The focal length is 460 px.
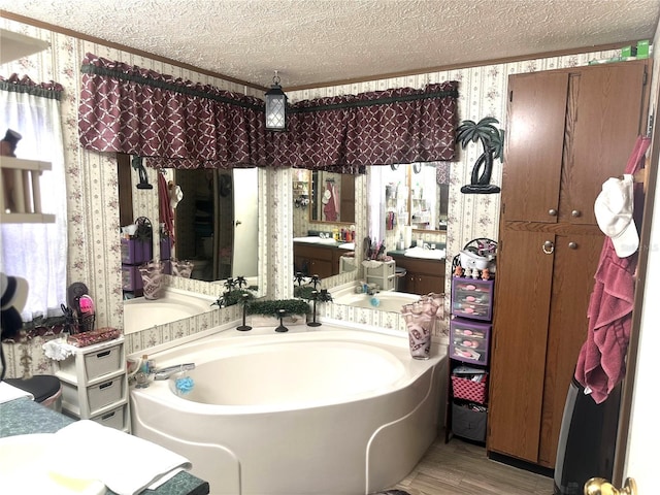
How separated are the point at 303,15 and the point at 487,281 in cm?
176

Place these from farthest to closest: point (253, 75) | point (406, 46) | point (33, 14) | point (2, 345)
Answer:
point (253, 75) → point (406, 46) → point (33, 14) → point (2, 345)

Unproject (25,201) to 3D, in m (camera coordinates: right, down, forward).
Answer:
(-0.34, -0.05, 0.52)

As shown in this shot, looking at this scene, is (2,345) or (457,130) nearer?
(2,345)

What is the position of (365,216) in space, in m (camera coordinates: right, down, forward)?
(0.26, -0.23, 3.43)

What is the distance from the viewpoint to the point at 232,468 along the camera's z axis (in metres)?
2.29

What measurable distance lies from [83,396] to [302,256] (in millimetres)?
1891

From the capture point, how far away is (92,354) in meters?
2.29

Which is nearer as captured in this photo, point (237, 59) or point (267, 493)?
point (267, 493)

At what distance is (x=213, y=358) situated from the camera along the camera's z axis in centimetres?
301

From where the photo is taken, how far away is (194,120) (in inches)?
117

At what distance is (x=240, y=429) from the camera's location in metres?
2.26

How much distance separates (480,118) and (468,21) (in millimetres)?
825

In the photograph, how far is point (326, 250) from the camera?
3.62 meters

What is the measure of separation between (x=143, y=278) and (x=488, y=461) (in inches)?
93.1

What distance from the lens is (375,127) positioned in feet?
10.6

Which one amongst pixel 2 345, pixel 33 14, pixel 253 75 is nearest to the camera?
pixel 2 345

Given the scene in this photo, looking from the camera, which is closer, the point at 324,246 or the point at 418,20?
the point at 418,20

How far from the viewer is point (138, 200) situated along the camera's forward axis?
9.09ft

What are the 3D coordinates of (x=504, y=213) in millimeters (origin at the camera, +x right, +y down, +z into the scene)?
(971, -186, 2576)

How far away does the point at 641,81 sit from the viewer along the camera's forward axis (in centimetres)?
219

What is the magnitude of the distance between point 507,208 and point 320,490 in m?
1.80

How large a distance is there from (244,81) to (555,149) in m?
2.18
